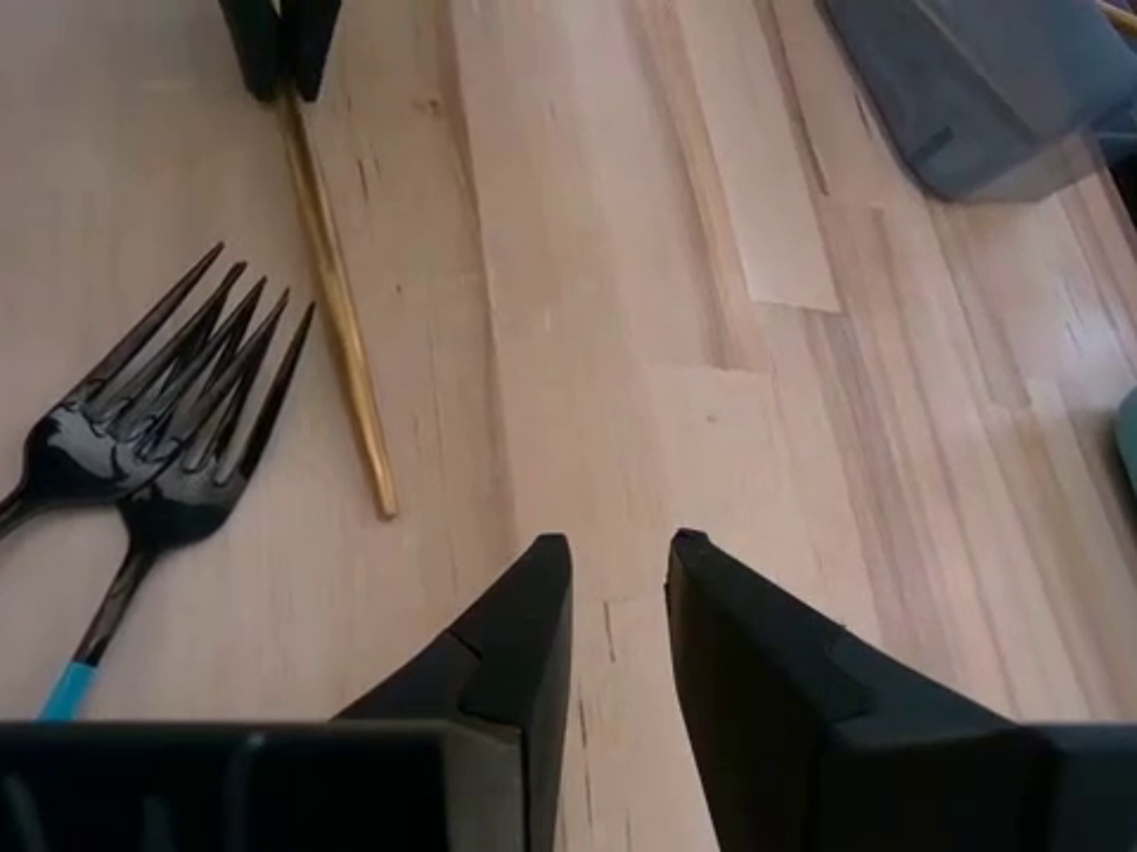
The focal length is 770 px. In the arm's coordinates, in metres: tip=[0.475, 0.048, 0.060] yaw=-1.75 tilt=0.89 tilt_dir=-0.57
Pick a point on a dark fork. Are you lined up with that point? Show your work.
Dark fork: at (176, 510)
Where the gripper would land if lowered vertically: (467, 640)
Error right in the picture ~ -0.062 m
Error up in the picture ~ 0.019 m
Picture right, in the arm's axes = (cos(yaw), sin(yaw)) = (cos(-1.75), sin(-1.75)) = (-0.178, -0.984)
Picture up, in the arm's axes = (-sin(yaw), cos(yaw)) = (0.984, -0.178)
Move = error right * picture right + error up * picture up = -0.062 * (-0.178, -0.984) + 0.019 * (0.984, -0.178) = (0.030, 0.058) m
Target = tip + move = (0.475, 0.048) + (0.030, 0.058) = (0.505, 0.106) m
Distance to move = sqrt(0.030**2 + 0.058**2) = 0.065 m
Lined up (within 0.02 m)? 0.065 >= 0.02, so no
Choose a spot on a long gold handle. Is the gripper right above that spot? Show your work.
Long gold handle: at (313, 209)
Where the gripper would land if lowered vertically: (467, 640)
Error right in the picture ~ -0.047 m
Error up in the picture ~ 0.098 m
Picture right, in the arm's axes = (cos(yaw), sin(yaw)) = (cos(-1.75), sin(-1.75)) = (-0.178, -0.984)
Picture up, in the arm's axes = (-sin(yaw), cos(yaw)) = (0.984, -0.178)
Move = error right * picture right + error up * picture up = -0.047 * (-0.178, -0.984) + 0.098 * (0.984, -0.178) = (0.105, 0.029) m
Target = tip + move = (0.475, 0.048) + (0.105, 0.029) = (0.580, 0.077) m
Distance to move = sqrt(0.105**2 + 0.029**2) = 0.109 m
Lined up (within 0.02 m)? 0.109 >= 0.02, so no
